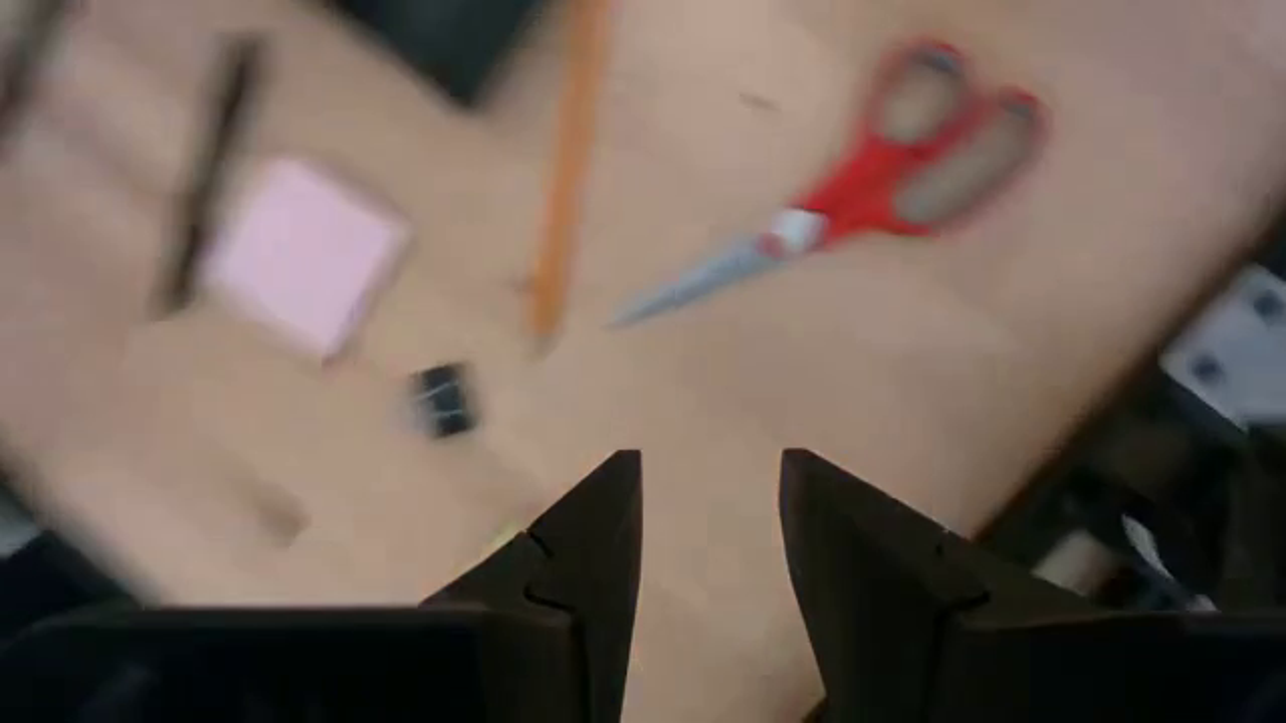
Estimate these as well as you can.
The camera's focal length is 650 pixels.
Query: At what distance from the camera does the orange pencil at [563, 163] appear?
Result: Close to 11.8 in.
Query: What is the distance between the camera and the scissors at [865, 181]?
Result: Somewhere near 10.9 in.
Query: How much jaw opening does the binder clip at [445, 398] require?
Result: Best guess: 1.0 in.
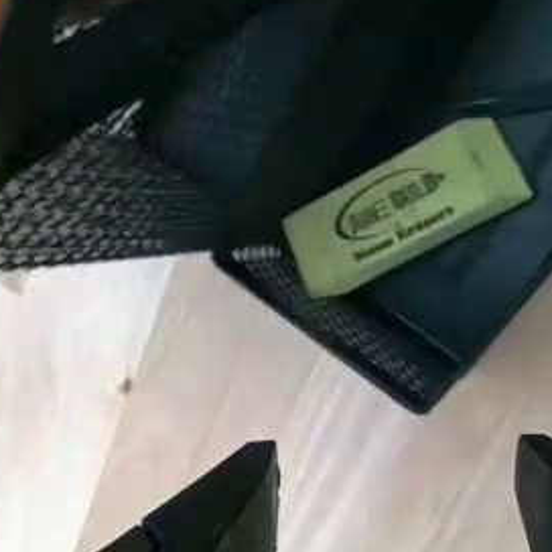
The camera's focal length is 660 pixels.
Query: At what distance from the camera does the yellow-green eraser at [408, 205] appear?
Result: Close to 5.4 in.
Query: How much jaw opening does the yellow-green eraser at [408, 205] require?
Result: Best guess: 0.8 in.
